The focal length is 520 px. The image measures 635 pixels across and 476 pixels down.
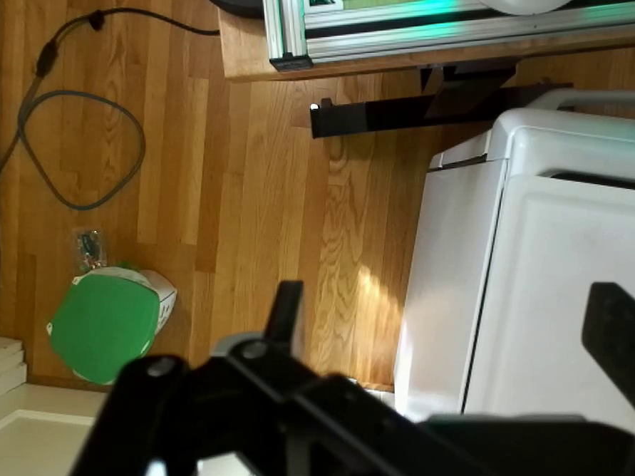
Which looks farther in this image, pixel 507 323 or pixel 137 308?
pixel 137 308

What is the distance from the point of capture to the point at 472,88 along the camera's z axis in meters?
0.95

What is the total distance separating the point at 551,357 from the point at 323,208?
962 millimetres

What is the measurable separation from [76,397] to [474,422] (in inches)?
59.53

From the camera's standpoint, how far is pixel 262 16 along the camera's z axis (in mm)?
527

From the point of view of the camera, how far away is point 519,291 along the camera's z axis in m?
0.41

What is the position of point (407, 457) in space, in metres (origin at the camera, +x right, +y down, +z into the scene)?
(0.013, 0.032, 0.075)

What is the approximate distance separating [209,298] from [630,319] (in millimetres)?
1331

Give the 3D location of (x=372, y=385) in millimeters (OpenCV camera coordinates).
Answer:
(147, 393, 1380)

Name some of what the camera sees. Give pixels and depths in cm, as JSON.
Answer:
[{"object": "green-lidded bin", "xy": [106, 326], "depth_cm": 121.5}]

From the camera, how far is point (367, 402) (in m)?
0.09

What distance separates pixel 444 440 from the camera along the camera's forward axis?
0.08 meters

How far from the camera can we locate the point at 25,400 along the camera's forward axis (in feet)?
4.42

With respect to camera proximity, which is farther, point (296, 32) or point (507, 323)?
point (296, 32)

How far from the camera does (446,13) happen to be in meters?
0.47

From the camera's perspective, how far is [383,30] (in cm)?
48.0

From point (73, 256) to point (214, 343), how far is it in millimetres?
440

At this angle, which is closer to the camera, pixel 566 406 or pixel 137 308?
pixel 566 406
